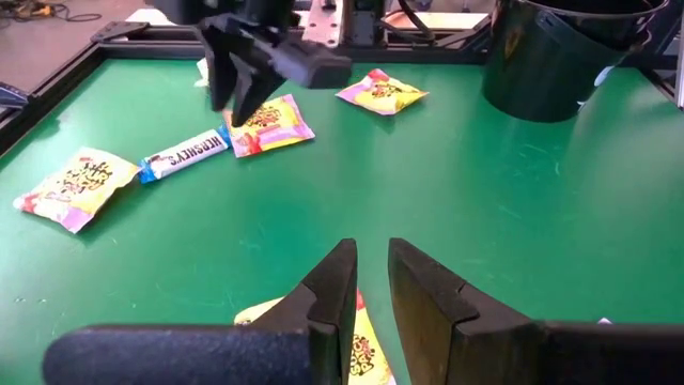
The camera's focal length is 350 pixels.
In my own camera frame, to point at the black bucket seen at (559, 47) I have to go up.
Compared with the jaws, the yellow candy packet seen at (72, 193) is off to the left.
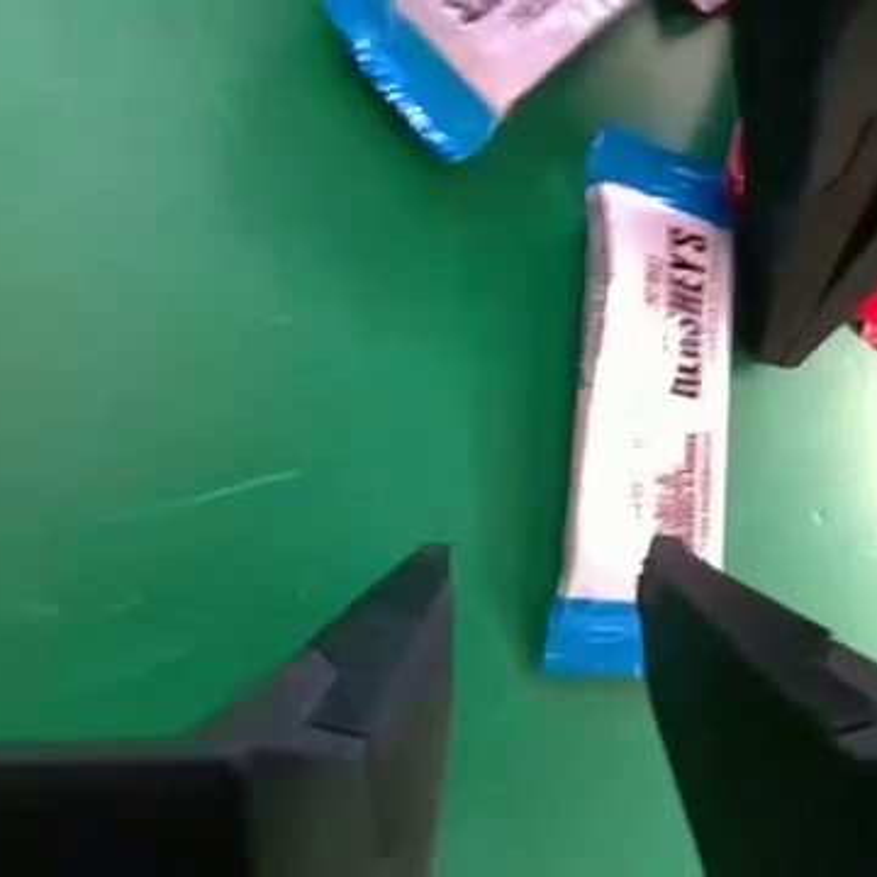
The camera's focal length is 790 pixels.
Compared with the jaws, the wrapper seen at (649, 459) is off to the right.
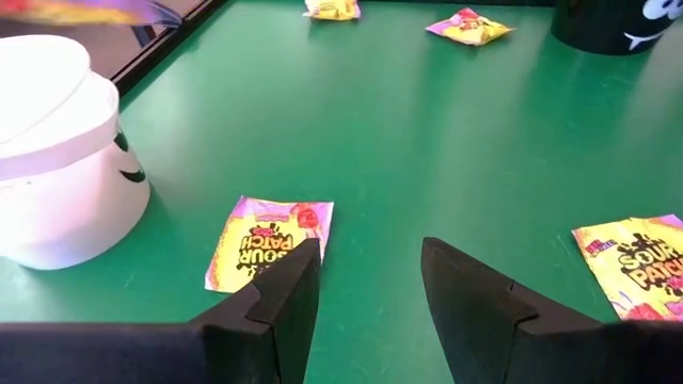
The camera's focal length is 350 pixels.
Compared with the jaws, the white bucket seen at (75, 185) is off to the left.
